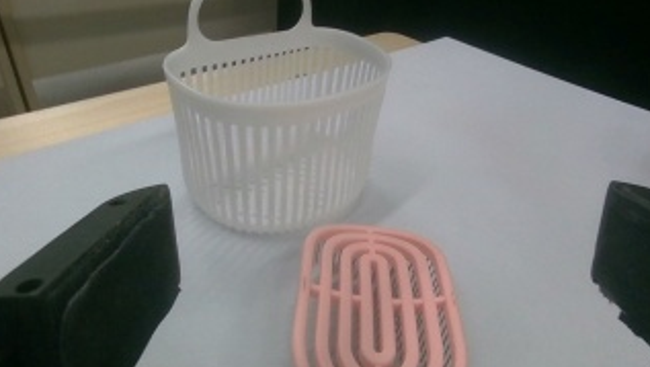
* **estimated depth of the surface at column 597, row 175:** 373 millimeters.
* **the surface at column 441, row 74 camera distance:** 514 millimeters.
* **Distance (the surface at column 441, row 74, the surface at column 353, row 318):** 388 millimeters.
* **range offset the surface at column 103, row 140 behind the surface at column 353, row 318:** 137 millimeters.
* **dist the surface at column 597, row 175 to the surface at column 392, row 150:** 180 millimeters.
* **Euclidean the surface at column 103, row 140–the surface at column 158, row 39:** 1286 millimeters.
